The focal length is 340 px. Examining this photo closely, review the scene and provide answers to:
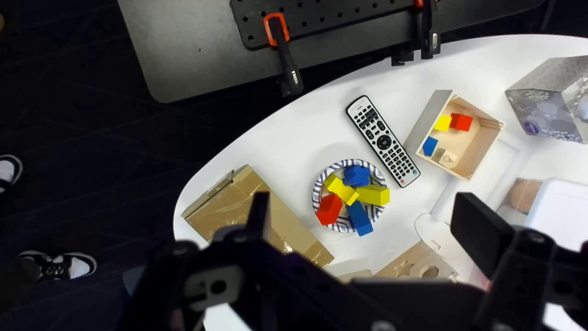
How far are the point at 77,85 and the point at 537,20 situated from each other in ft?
5.972

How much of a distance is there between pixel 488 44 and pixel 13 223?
177.0 centimetres

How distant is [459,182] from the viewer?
70.7cm

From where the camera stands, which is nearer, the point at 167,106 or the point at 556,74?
the point at 556,74

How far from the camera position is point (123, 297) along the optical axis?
151.4 cm

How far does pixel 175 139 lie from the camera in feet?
4.570

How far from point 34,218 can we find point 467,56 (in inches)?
65.27

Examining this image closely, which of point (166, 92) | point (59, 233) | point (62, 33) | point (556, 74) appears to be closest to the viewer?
point (166, 92)

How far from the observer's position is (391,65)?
645 millimetres

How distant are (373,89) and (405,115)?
0.282ft

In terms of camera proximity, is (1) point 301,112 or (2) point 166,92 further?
(1) point 301,112

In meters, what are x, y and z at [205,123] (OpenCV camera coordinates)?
(-0.376, -0.173, 1.392)

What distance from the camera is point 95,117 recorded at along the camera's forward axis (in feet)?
4.385

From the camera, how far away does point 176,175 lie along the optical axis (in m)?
1.424

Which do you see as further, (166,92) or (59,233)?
(59,233)

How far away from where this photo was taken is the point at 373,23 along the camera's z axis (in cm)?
48.6

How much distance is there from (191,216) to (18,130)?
1151 mm

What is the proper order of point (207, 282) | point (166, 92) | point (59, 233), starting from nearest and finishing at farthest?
point (207, 282)
point (166, 92)
point (59, 233)

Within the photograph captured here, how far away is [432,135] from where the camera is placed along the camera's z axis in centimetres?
68.8

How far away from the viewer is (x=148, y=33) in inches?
18.05

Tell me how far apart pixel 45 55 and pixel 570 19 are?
2047 mm

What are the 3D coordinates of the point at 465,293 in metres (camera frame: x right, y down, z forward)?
(0.046, 0.035, 0.092)

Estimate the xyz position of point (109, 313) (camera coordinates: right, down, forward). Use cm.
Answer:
(-84.7, 66.8, 153.0)
